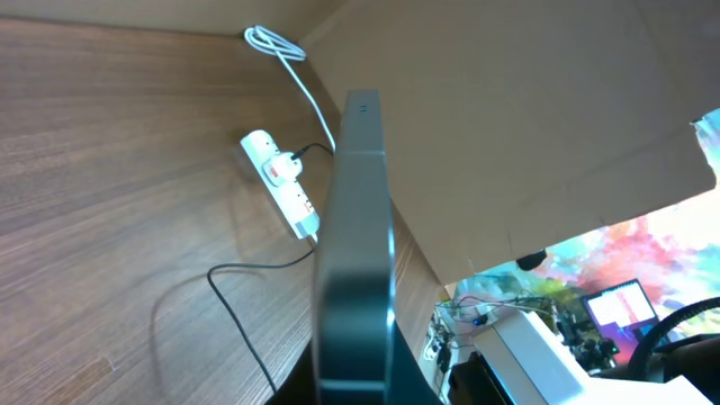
**Question:** Between the cardboard wall @ [540, 101] and the spot at pixel [633, 246], which is nearer the lens?
**Answer:** The cardboard wall @ [540, 101]

**Question:** Determine whether the spot at pixel [476, 213] or the spot at pixel [597, 343] is closer to the camera.
**Answer:** The spot at pixel [476, 213]

**Question:** Estimate the distance from the camera to the spot at pixel [42, 89]. [centimeters]
**Answer:** 41 centimetres

**Question:** What's the depth to the spot at pixel [587, 296]? [centimeters]
**Answer:** 222 centimetres

**Question:** Looking at this photo, would you say the spot at pixel [596, 75] is nearer to the camera than the spot at pixel [556, 233]? True or false?
**Answer:** True

